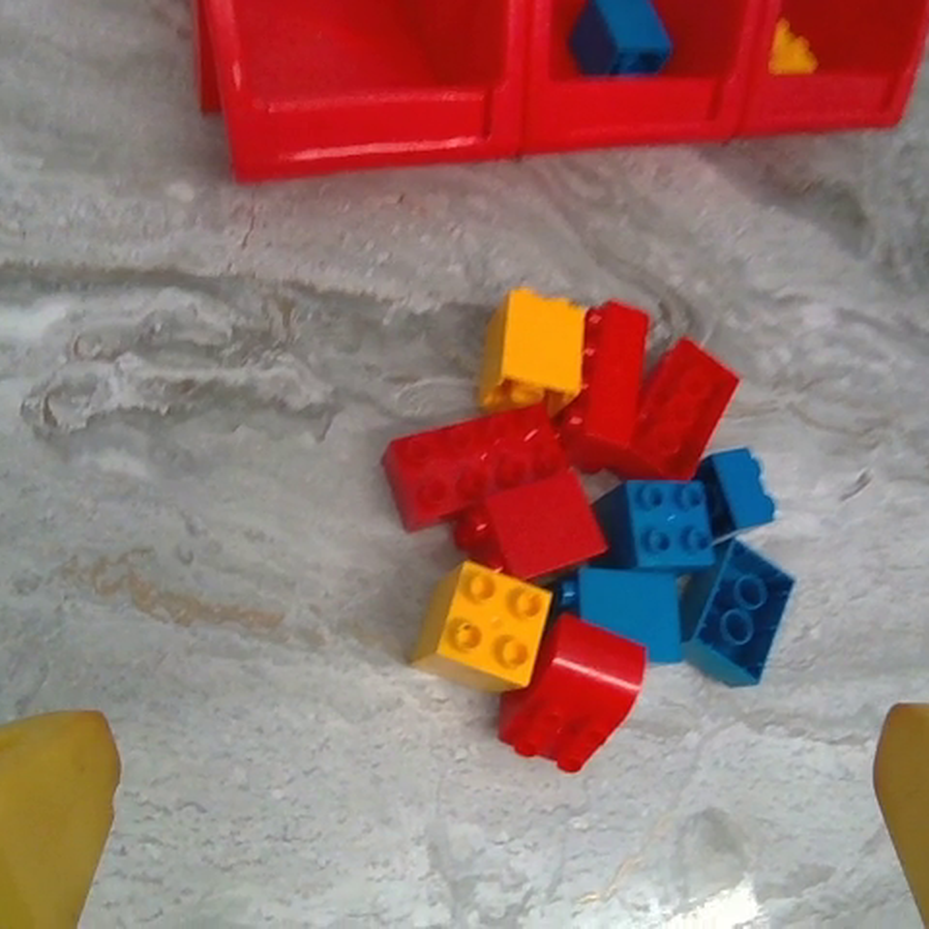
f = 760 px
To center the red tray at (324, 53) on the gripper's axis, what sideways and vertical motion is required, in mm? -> left 76 mm; up 93 mm
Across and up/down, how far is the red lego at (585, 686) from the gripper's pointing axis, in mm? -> right 30 mm; down 96 mm
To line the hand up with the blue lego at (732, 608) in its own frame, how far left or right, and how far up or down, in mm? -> right 92 mm; down 101 mm
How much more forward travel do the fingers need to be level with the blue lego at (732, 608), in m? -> around 0.168 m
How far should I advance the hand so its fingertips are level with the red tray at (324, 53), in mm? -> around 320 mm
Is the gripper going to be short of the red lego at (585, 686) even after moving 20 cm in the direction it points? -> no
